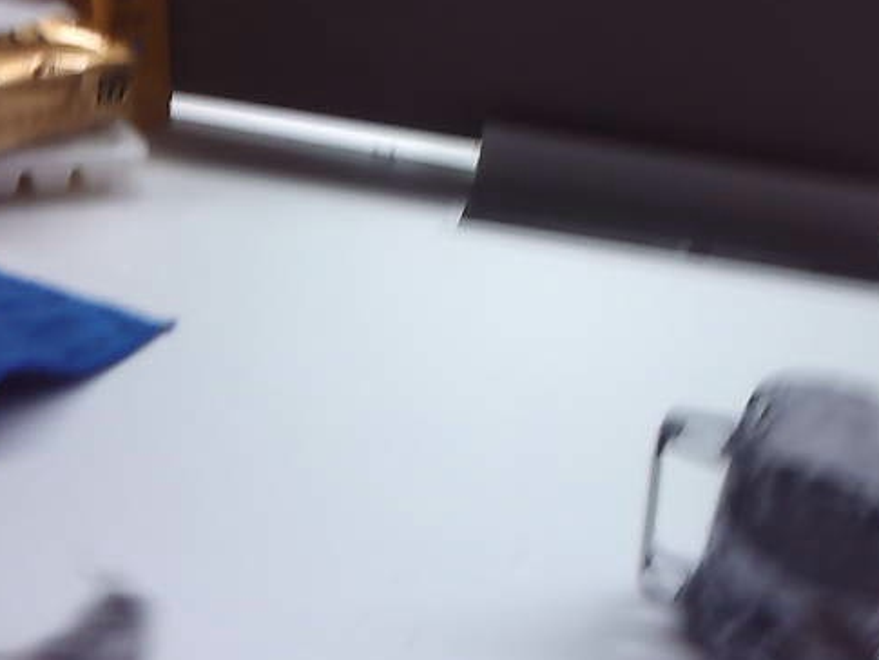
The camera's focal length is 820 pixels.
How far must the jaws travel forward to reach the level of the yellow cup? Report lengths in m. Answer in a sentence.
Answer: I can't answer that: there isn't a yellow cup in the photo.
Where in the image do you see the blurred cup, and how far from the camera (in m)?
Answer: (829, 521), 0.264 m
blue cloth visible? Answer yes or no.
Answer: Yes
